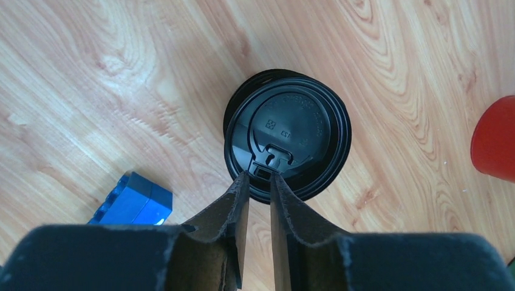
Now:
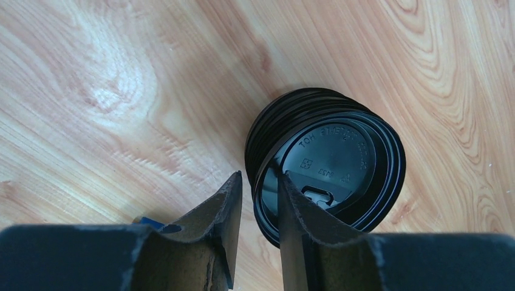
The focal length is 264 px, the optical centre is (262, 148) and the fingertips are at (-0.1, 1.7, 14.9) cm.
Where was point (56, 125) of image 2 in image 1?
[70, 81]
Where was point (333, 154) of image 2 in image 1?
[293, 119]
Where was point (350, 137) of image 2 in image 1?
[307, 106]
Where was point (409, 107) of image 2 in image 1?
[368, 101]
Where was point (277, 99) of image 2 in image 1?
[252, 76]
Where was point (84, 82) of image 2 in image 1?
[97, 49]
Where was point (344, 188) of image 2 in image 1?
[302, 151]
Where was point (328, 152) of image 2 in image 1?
[289, 116]
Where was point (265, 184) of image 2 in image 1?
[236, 138]
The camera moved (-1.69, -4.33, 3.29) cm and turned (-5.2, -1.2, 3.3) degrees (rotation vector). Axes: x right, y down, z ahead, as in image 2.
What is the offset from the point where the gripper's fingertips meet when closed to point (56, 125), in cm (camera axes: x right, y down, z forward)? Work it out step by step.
In image 1: (70, 81)
Lens distortion: small
Without the rotation = (70, 81) rotated by (5.2, 1.2, -3.3) degrees = (69, 67)
Disparity in y = 67 - 125 = -58 px
Pixels from centre = 67 - 148 = -81 px
Depth = (focal length * move down - pixels from centre * move ahead) / disparity = (264 * (-4.33) - (-81) * 3.29) / (-58) = (-1143.12 - (-266.49)) / (-58) = -876.63 / (-58) = 15.1 cm
Right of the camera ≈ -12.0 cm
Down from the camera ≈ -1.3 cm
From the fingertips = (right, down, depth) - fingertips = (-12.0, -1.3, 15.1) - (-0.1, 1.7, 14.9) = (-11.9, -3.0, 0.2) cm
Would the fingertips close on that exact spot? no
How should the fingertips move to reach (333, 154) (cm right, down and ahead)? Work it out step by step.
In image 1: (293, 119)
Lens distortion: small
Without the rotation = (293, 119) rotated by (5.2, 1.2, -3.3) degrees = (297, 92)
Disparity in y = 92 - 154 = -62 px
Pixels from centre = 92 - 148 = -56 px
Depth = (focal length * move down - pixels from centre * move ahead) / disparity = (264 * (-4.33) - (-56) * 3.29) / (-62) = (-1143.12 - (-184.24)) / (-62) = -958.88 / (-62) = 15.5 cm
Right of the camera = (x - centre x) * depth / focal length = (333 - 262) * 15.5 / 264 = 4.2 cm
Down from the camera = (y - centre y) * depth / focal length = (154 - 148) * 15.5 / 264 = 0.4 cm
From the fingertips = (right, down, depth) - fingertips = (4.2, 0.4, 15.5) - (-0.1, 1.7, 14.9) = (4.3, -1.3, 0.6) cm
Would the fingertips close on that exact spot? maybe
